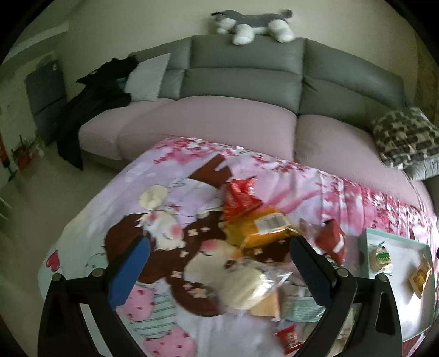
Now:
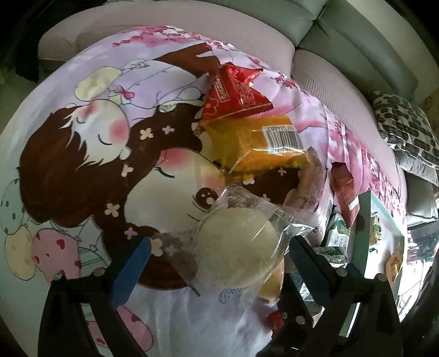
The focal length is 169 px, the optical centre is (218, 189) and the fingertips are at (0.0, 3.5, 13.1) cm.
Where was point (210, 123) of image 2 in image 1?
[229, 222]
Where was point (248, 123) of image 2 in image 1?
[248, 219]
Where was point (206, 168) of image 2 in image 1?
[229, 249]
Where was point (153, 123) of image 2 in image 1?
[196, 226]
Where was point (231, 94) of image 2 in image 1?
[238, 202]
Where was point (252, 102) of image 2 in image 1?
[250, 204]
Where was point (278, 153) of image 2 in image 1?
[269, 232]
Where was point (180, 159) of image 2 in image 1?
[213, 245]
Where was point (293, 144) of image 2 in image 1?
[276, 225]
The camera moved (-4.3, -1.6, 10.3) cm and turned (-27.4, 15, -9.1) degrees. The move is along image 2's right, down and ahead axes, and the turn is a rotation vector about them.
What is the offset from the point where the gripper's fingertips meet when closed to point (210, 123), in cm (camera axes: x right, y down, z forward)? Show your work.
In image 1: (229, 222)
Lens distortion: small
Without the rotation = (229, 222) rotated by (27.4, -15, 9.1) degrees = (184, 137)
Parallax in x = 184 − 210 = -26 px
Pixels from centre = 184 − 218 = -34 px
Depth = (focal length × move right − pixels from centre × move ahead) ÷ parallax = (169 × (-4.3) − (-34) × 10.3) ÷ (-26) = (-726.7 − (-350.2)) ÷ (-26) = -376.5 ÷ (-26) = 14.5 cm
Right of the camera ≈ -0.7 cm
Down from the camera ≈ -6.0 cm
From the fingertips = (right, down, depth) − fingertips = (-0.7, -6.0, 14.5) − (0.0, 3.5, 13.1) = (-0.7, -9.5, 1.4) cm
Would closing now pinch that exact spot? no
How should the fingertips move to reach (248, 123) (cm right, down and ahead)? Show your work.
In image 1: (248, 219)
Lens distortion: small
Without the rotation = (248, 219) rotated by (27.4, -15, 9.1) degrees = (204, 137)
Parallax in x = 204 − 248 = -44 px
Pixels from centre = 204 − 218 = -14 px
Depth = (focal length × move right − pixels from centre × move ahead) ÷ parallax = (169 × (-4.3) − (-14) × 10.3) ÷ (-44) = (-726.7 − (-144.2)) ÷ (-44) = -582.5 ÷ (-44) = 13.2 cm
Right of the camera ≈ 2.5 cm
Down from the camera ≈ -5.5 cm
From the fingertips = (right, down, depth) − fingertips = (2.5, -5.5, 13.2) − (0.0, 3.5, 13.1) = (2.5, -9.0, 0.1) cm
Would closing now pinch that exact spot? no
